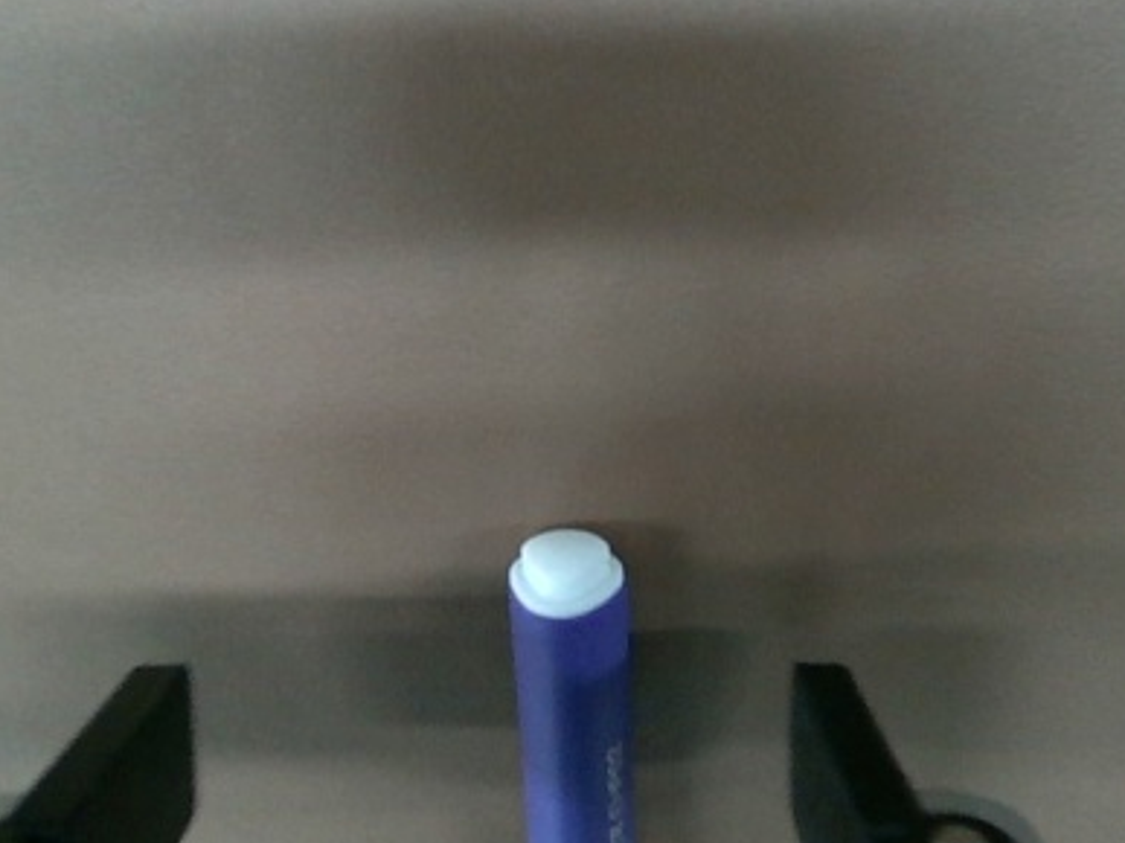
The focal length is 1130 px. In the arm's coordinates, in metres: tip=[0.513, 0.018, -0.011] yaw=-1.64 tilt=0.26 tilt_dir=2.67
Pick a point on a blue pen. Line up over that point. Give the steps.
Blue pen: at (574, 757)
Where the gripper would land: (490, 700)
Gap right in the image: about 0.014 m
Gap up in the image: about 0.002 m
Image right, in the arm's axes = (cos(yaw), sin(yaw)) = (cos(-1.64), sin(-1.64)) = (-0.069, -0.998)
Image up, in the arm's axes = (-sin(yaw), cos(yaw)) = (0.998, -0.069)
Move = gap right * image right + gap up * image up = 0.014 * (-0.069, -0.998) + 0.002 * (0.998, -0.069) = (0.001, -0.014) m
Target = tip + move = (0.513, 0.018) + (0.001, -0.014) = (0.514, 0.004) m
Length of the move = sqrt(0.001^2 + (-0.014)^2) = 0.014 m
Lined up already (within 0.02 m)? 0.014 < 0.02, so yes
